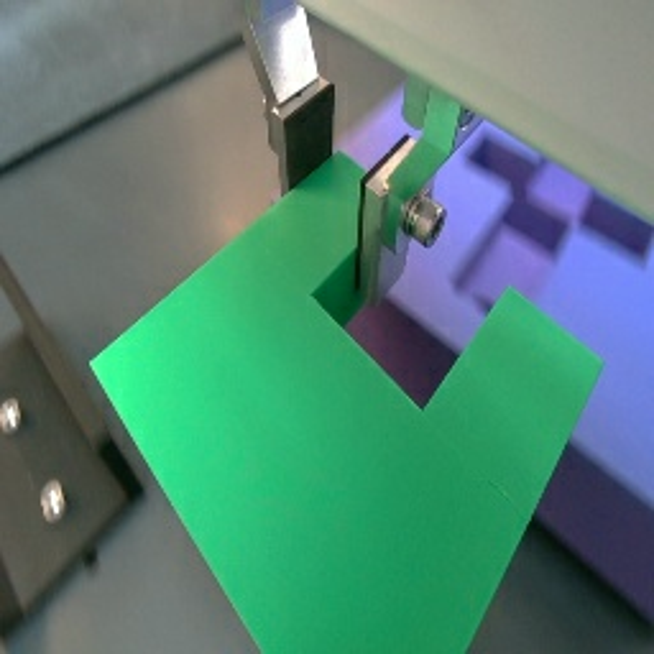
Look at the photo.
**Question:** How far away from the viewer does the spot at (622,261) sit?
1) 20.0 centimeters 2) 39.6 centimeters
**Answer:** 1

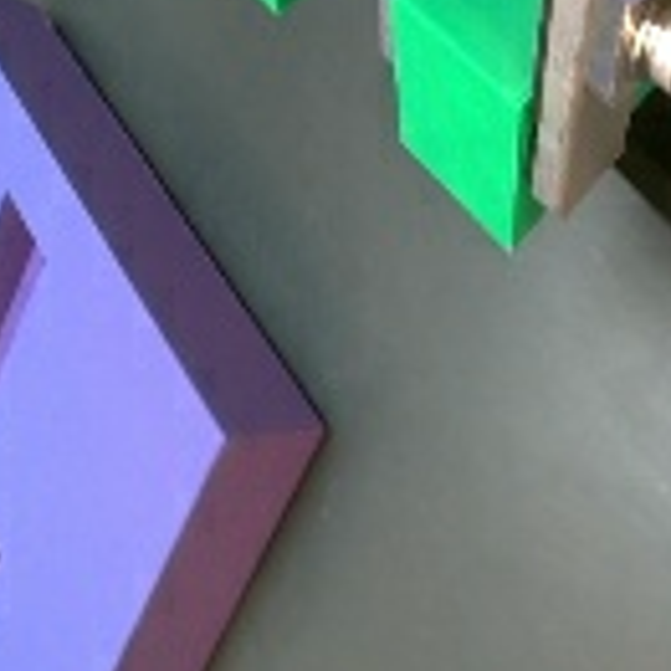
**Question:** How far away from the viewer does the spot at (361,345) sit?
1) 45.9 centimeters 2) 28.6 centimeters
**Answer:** 2

